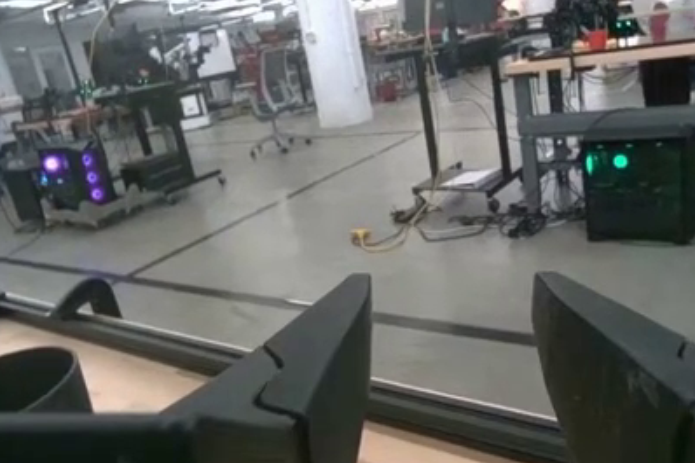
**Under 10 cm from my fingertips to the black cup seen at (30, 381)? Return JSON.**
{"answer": false}

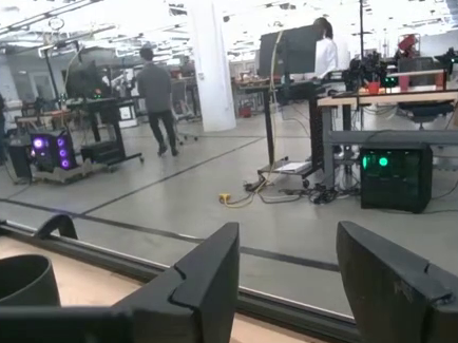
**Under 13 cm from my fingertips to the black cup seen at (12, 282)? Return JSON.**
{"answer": false}

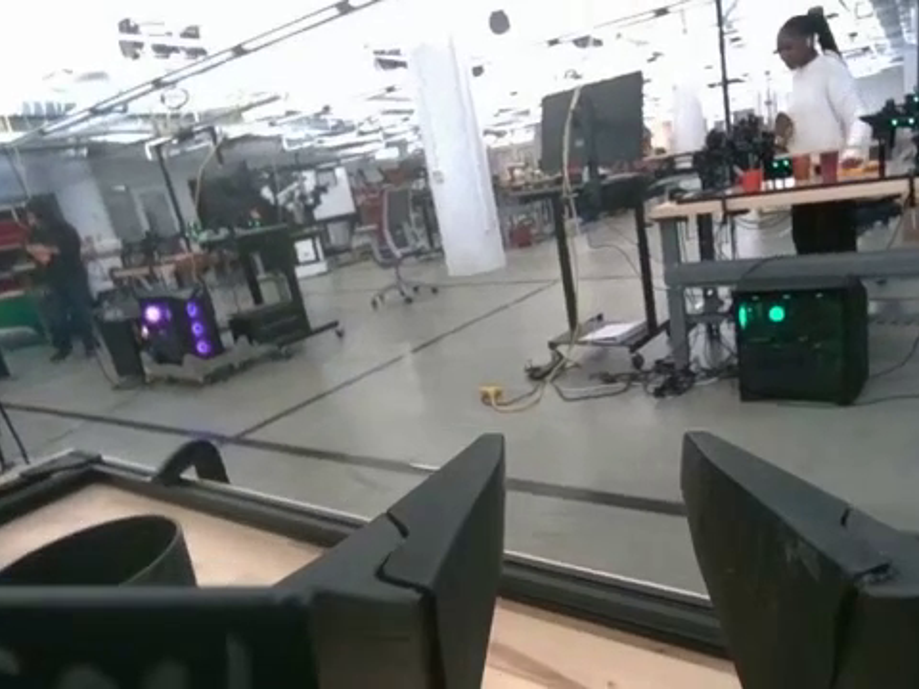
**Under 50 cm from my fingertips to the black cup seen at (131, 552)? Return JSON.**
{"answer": true}

